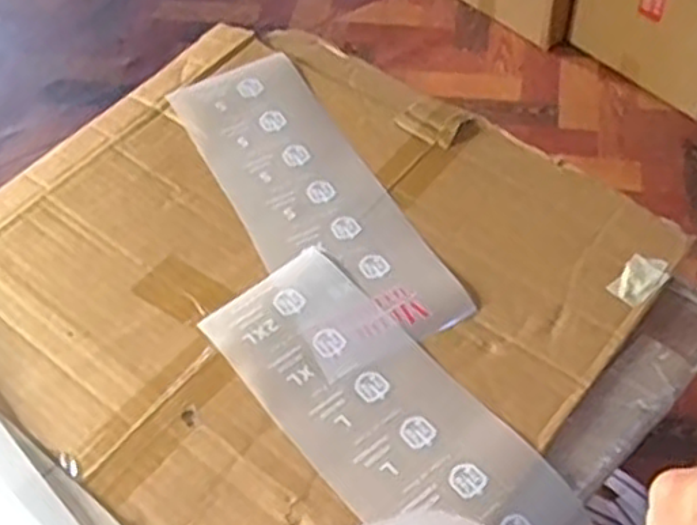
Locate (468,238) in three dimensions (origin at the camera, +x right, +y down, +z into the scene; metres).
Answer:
(0.093, -0.018, 0.677)

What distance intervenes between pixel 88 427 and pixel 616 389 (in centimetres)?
35.9

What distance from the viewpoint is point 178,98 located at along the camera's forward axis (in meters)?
0.780

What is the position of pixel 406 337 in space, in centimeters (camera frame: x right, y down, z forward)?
(4.1, 5.4, 61.8)

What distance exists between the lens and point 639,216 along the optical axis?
671 millimetres

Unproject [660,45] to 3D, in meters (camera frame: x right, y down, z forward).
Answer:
(0.538, -0.373, 1.500)

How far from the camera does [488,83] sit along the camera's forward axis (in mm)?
1610

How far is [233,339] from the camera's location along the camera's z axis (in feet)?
2.030

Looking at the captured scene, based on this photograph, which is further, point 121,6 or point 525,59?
point 121,6

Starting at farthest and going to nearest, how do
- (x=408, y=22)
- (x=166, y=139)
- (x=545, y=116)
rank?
(x=408, y=22)
(x=545, y=116)
(x=166, y=139)

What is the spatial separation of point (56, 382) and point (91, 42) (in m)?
1.294

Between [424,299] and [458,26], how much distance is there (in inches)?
47.38

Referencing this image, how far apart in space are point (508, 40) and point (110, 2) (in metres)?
0.827

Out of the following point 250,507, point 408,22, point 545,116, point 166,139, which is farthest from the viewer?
point 408,22

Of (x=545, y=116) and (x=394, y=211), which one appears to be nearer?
(x=394, y=211)

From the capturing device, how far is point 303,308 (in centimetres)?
63.7

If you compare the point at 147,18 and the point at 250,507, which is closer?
the point at 250,507

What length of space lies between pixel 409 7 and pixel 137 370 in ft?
4.373

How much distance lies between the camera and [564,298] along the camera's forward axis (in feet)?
2.086

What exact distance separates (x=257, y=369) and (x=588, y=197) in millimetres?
294

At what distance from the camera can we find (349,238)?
679 mm

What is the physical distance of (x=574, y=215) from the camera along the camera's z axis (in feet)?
2.233

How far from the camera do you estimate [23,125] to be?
62.39 inches
